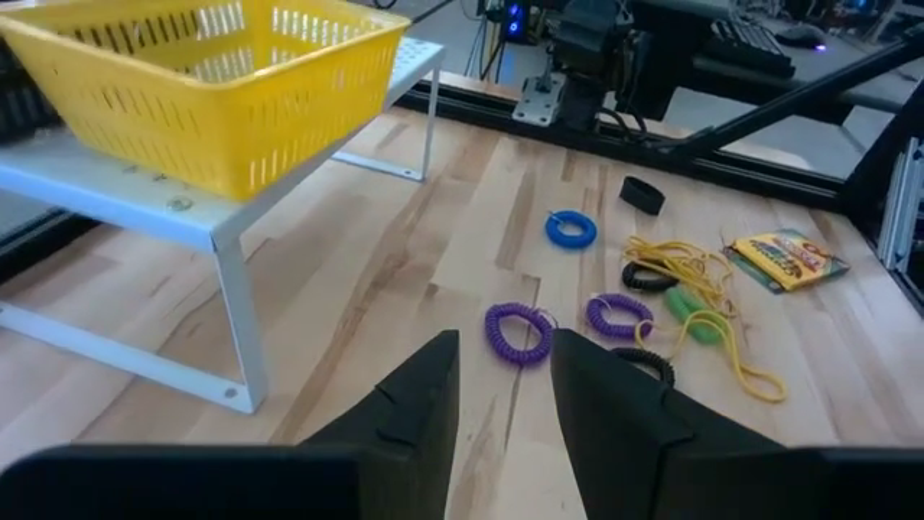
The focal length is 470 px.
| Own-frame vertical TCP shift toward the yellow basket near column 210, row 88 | up |
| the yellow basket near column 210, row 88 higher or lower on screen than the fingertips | higher |
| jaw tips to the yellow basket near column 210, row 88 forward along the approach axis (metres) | 0.082 |
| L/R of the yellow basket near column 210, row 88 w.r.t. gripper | left |
